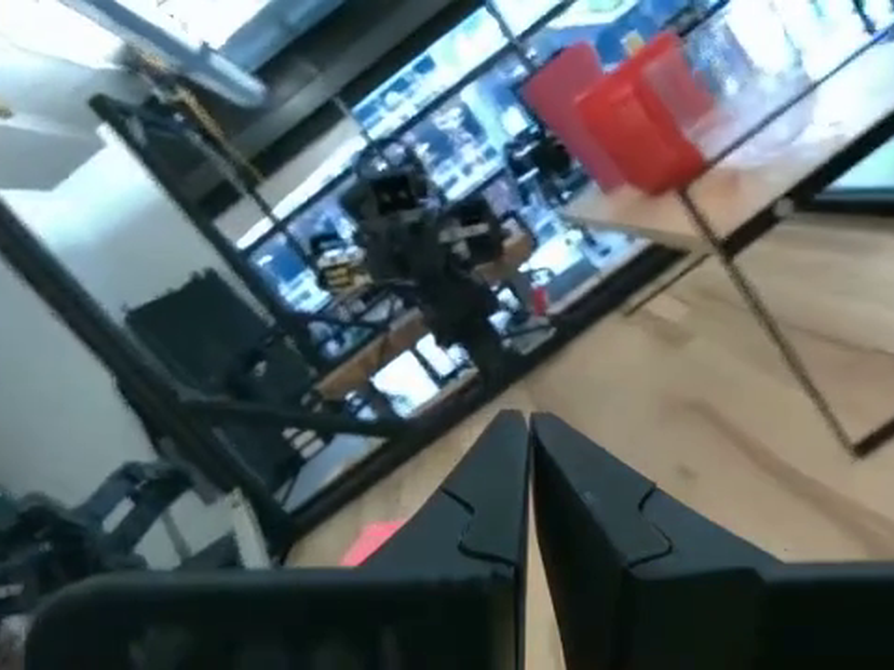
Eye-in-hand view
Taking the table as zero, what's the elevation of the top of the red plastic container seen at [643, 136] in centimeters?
Approx. 23.2 centimetres

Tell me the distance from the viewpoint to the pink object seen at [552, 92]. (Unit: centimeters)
Approx. 55.8 centimetres

